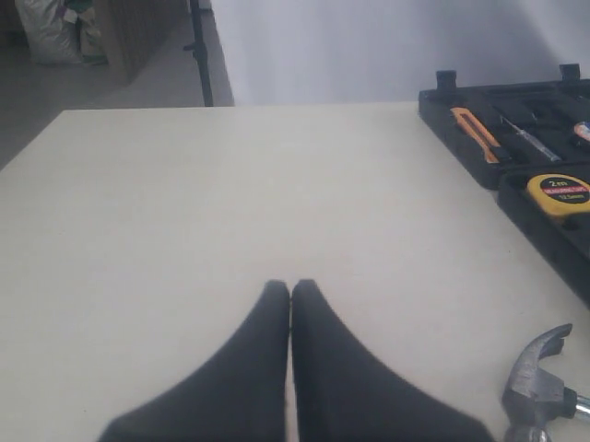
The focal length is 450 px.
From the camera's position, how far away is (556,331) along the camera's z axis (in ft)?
0.916

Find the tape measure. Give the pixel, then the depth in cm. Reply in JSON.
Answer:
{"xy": [559, 193], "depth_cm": 36.5}

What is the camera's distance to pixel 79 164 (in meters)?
0.501

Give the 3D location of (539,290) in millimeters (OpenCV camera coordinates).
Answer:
(172, 63, 321)

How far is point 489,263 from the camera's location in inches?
13.62

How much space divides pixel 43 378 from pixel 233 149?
0.305 metres

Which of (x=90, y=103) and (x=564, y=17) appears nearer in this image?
(x=564, y=17)

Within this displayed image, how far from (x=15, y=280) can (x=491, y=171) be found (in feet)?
1.350

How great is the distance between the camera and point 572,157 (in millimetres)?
433

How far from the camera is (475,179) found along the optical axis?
1.468ft

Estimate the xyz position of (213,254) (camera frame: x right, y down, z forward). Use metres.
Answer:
(-0.065, 0.044, 0.369)

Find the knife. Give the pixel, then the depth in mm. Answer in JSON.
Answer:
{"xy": [475, 130], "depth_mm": 480}

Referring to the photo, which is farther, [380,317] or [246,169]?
[246,169]

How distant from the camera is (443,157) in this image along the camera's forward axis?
49.1 centimetres

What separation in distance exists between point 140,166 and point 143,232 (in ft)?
0.402

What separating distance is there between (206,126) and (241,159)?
4.02 inches

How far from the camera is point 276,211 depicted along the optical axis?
16.35 inches

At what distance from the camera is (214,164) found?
49.3 centimetres

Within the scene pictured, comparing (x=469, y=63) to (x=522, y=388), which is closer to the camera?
(x=522, y=388)
